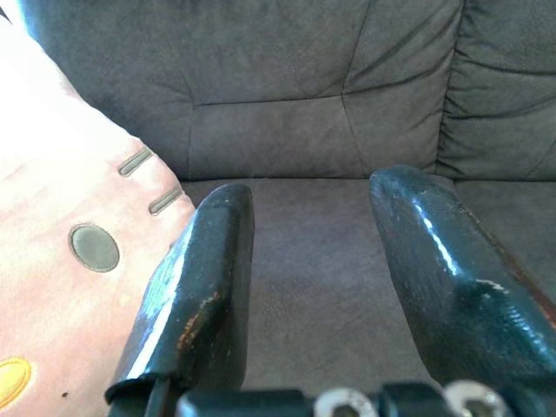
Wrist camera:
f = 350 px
What's the depth of the point at (183,396) in this frame in centimetres? Answer in a sentence. Its depth is about 5.7 cm.
Need depth of the point at (443,140) from the camera. [centimetres] Answer in a sentence. It's about 50.3 cm away.
Please tell me whether the point at (77,289) or the point at (474,19) is farther from the camera. Tell me briefly. The point at (474,19).
closer one? the point at (417,307) / the point at (515,163)
Answer in a sentence. The closer one is the point at (417,307).
What is the depth value of the point at (113,387) in centimetres? Answer in a sentence. The point at (113,387) sits about 6.0 cm away.
How far does the point at (474,19) sit from the point at (77,289) in centimetres? Tell me briefly. Approximately 52.2 cm.
